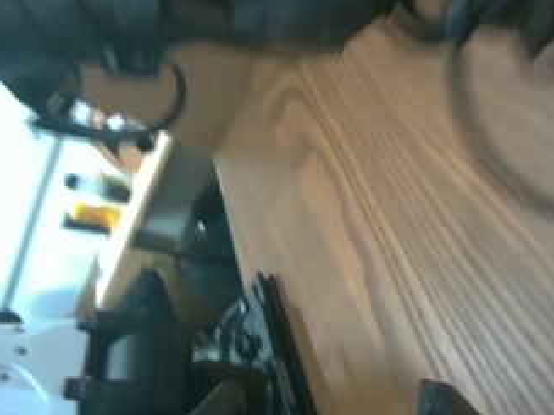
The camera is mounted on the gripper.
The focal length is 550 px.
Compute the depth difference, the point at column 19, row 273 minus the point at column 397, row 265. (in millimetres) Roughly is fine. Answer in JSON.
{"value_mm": 2194}
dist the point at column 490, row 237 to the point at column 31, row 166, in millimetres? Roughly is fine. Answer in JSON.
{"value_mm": 2426}
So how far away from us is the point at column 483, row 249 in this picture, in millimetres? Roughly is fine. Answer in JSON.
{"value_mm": 304}
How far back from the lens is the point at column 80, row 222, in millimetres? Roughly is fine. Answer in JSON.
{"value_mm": 2405}
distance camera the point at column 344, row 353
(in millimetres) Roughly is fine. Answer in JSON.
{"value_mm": 405}
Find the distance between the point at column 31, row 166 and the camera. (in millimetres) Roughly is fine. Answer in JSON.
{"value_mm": 2433}
